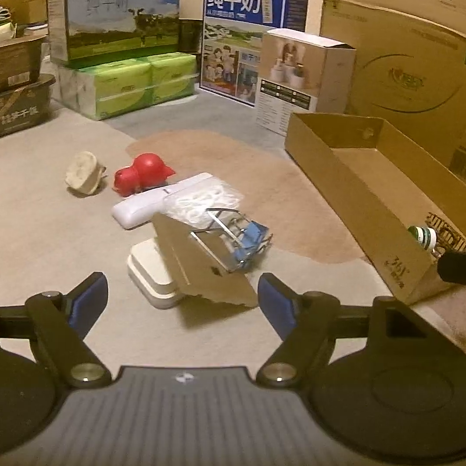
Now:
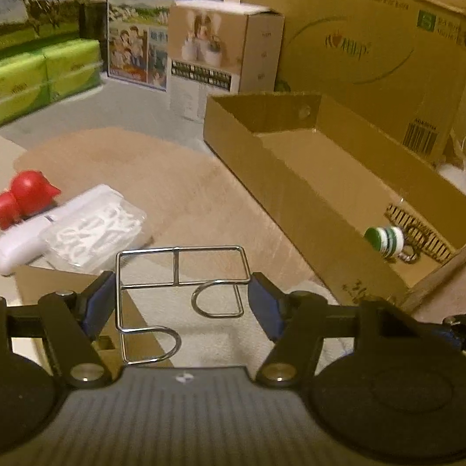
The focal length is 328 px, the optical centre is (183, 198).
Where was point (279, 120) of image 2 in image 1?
[346, 138]
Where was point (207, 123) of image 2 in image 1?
[289, 135]
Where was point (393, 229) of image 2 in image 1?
[429, 229]
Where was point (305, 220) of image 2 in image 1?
[360, 211]
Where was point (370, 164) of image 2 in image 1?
[418, 182]
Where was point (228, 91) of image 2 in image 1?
[307, 109]
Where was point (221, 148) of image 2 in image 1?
[299, 155]
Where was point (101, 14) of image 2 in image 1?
[197, 32]
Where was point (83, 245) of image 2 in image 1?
[196, 210]
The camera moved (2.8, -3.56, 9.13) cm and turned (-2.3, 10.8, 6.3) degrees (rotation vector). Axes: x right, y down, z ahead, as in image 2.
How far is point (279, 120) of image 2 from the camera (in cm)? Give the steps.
Same point in image 1: (346, 138)
Lens distortion: too large to triangulate
Estimated depth ≈ 47.0 cm
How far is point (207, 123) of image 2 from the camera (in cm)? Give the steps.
Same point in image 1: (289, 135)
Lens distortion: too large to triangulate
Estimated depth ≈ 41.8 cm
